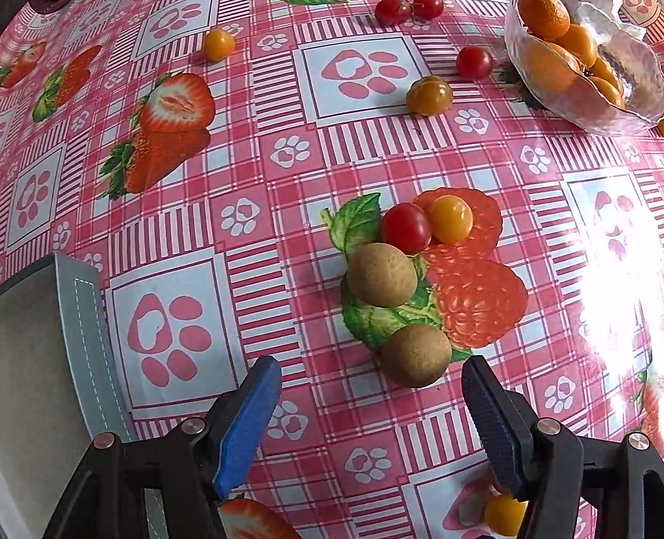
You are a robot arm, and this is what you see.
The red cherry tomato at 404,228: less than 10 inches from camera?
Yes
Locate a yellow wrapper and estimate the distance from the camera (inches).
I don't see a yellow wrapper.
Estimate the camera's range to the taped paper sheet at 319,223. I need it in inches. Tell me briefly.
I don't see the taped paper sheet anywhere in the frame.
